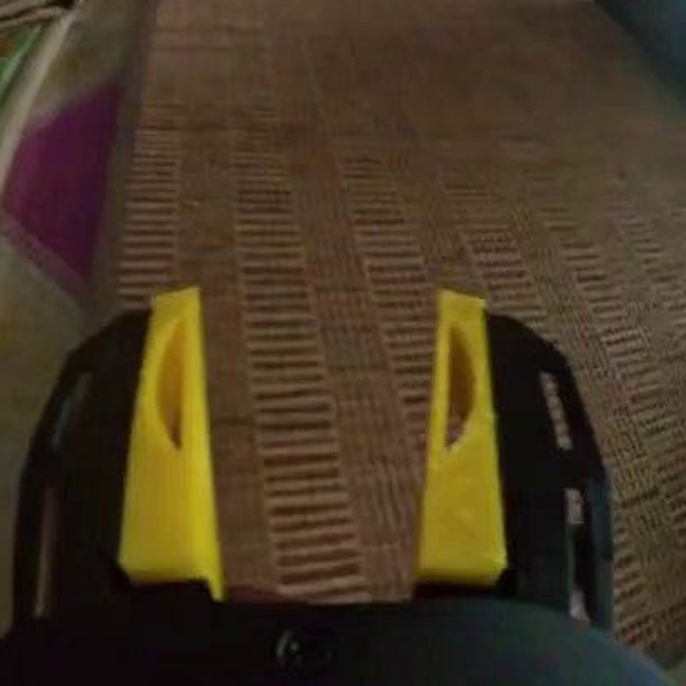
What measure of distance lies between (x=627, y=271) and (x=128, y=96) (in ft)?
1.010

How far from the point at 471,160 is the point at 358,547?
214 mm

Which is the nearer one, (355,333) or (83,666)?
(83,666)

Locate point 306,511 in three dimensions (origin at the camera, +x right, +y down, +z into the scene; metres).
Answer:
(-0.012, 0.059, 0.163)

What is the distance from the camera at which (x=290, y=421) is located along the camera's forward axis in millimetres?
176

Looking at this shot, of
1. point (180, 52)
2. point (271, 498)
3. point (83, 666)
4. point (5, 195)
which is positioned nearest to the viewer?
point (83, 666)

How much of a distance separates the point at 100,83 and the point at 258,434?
0.252m

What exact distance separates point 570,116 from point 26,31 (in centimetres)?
40.3

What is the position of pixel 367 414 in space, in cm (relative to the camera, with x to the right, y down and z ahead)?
(0.9, 2.7, 18.2)

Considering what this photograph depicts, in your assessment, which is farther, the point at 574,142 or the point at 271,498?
the point at 574,142

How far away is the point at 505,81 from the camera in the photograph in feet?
1.019

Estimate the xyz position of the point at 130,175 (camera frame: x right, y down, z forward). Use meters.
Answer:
(-0.107, -0.082, 0.214)

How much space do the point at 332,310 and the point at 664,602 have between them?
0.640 feet

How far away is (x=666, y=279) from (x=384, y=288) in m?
0.177

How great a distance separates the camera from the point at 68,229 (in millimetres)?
207

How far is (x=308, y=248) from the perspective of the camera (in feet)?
0.696

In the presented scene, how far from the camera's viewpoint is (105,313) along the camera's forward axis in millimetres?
186

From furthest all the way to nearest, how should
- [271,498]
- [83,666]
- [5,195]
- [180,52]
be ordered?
[180,52]
[5,195]
[271,498]
[83,666]

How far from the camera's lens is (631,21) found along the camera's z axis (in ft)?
1.366

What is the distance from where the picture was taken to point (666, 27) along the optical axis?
0.376m

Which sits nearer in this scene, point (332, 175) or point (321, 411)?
point (321, 411)

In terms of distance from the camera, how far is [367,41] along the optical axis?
0.305 metres

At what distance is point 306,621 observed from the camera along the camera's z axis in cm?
5.4
